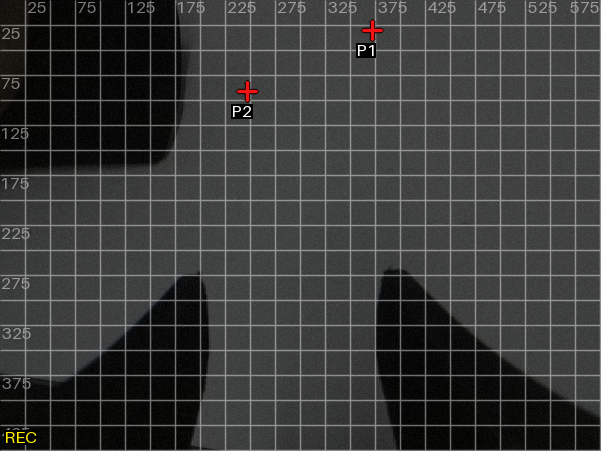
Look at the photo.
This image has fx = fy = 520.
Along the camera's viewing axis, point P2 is 45 centimetres out.
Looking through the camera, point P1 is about 49 centimetres away.
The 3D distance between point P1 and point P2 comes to 14 centimetres.
